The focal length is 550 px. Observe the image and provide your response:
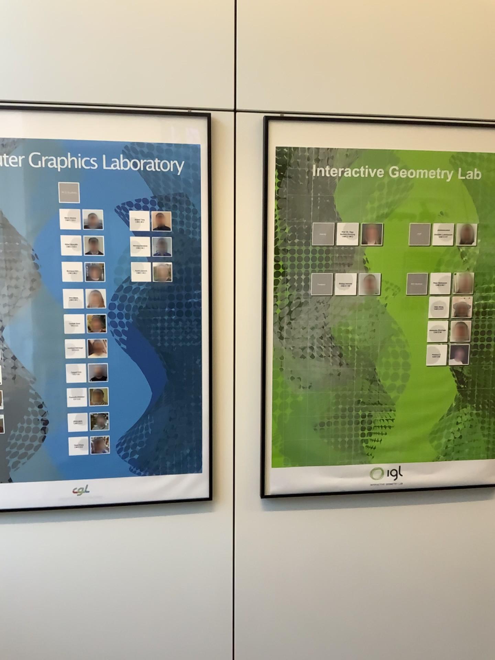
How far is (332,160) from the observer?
1.82 meters

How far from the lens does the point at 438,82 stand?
6.09 ft

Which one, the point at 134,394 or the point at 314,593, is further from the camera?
the point at 314,593

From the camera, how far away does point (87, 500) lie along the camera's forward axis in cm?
187

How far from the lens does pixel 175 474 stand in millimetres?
1896

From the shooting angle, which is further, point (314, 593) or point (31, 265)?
point (314, 593)

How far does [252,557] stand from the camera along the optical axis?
78.3 inches

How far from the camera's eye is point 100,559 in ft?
6.29

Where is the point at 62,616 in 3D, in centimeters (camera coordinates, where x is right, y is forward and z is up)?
(-65, 193, -103)

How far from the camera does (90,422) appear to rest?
183 cm

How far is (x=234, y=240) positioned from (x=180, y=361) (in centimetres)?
44

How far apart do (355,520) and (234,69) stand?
162cm

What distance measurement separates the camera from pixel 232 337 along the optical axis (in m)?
1.88

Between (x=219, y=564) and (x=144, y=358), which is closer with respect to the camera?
(x=144, y=358)

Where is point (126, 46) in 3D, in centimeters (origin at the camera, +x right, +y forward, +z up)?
(-37, 171, 86)

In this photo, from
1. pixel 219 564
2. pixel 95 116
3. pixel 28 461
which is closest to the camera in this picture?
pixel 95 116

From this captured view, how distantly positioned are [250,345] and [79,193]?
74 centimetres

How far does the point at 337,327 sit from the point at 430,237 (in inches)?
17.6

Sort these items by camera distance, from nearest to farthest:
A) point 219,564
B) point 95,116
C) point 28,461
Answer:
point 95,116 → point 28,461 → point 219,564

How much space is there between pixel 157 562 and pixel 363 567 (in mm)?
764

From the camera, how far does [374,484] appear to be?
6.53ft

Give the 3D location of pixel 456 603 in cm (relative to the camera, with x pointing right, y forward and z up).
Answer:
(81, 213, -109)

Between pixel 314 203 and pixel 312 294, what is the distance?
30 cm
